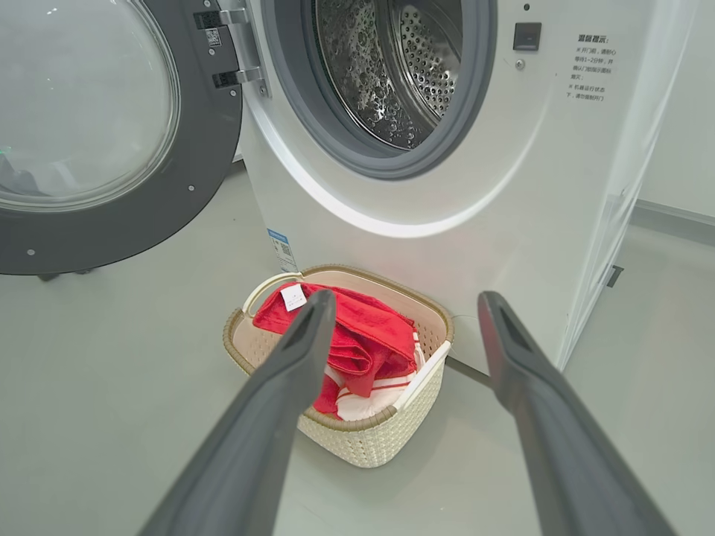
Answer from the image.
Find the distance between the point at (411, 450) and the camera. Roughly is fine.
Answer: The point at (411, 450) sits about 49cm away.
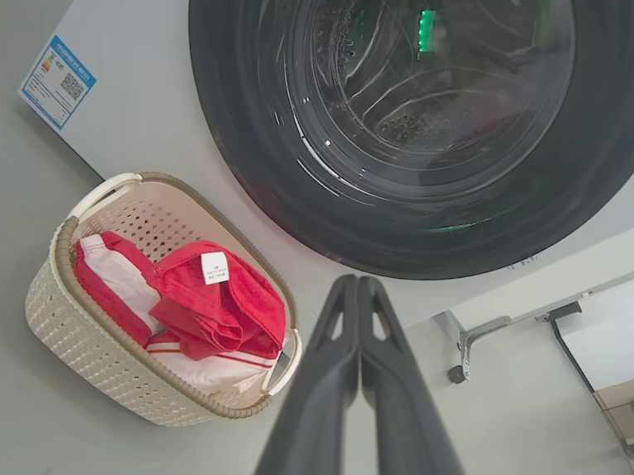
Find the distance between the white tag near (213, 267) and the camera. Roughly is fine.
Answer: The white tag near (213, 267) sits about 41cm away.
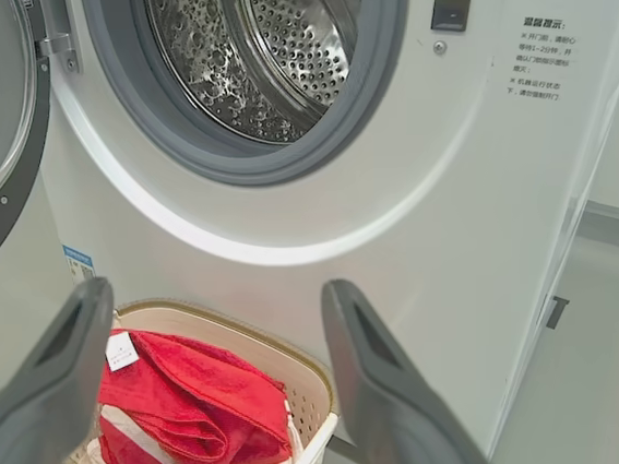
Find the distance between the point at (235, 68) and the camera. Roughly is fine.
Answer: The point at (235, 68) sits about 52cm away.
